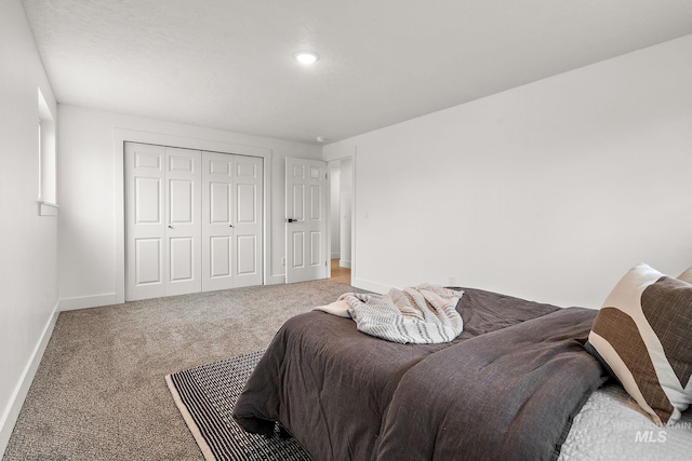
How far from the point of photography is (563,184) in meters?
2.94

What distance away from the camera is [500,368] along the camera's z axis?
0.99 meters

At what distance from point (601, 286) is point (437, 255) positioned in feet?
5.41

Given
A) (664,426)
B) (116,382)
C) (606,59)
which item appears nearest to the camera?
(664,426)

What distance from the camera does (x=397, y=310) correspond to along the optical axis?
61.3 inches

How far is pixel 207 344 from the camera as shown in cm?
289

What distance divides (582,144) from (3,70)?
154 inches

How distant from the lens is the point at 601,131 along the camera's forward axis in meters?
2.72

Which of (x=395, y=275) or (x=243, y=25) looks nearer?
(x=243, y=25)

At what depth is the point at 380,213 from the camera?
15.9 feet

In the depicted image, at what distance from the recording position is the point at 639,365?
825mm

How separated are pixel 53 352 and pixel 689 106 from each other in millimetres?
5127

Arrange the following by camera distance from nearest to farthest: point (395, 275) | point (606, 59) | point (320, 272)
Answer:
1. point (606, 59)
2. point (395, 275)
3. point (320, 272)

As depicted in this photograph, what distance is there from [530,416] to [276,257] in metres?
4.99

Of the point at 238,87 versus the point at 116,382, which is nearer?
the point at 116,382

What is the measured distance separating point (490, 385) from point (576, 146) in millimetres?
2770

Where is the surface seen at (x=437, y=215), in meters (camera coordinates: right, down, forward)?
(1.11, -0.18, 4.04)

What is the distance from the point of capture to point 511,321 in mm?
1550

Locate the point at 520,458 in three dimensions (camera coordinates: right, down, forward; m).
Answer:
(0.37, 0.48, 0.71)

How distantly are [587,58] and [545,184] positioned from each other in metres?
1.04

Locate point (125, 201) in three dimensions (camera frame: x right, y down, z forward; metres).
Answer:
(-2.81, -0.37, 4.26)

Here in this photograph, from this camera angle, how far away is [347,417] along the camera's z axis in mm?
1158

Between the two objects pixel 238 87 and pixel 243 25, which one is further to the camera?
pixel 238 87
